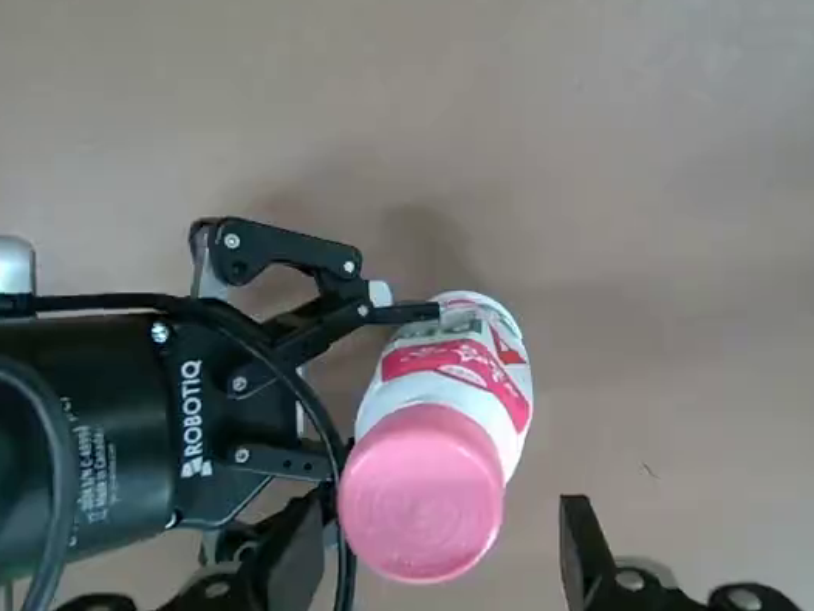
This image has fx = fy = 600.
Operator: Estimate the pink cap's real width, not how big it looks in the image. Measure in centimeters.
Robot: 3.9 cm.
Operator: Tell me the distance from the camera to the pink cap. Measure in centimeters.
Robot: 14.2 cm.
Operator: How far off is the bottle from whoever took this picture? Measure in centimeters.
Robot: 15.7 cm.
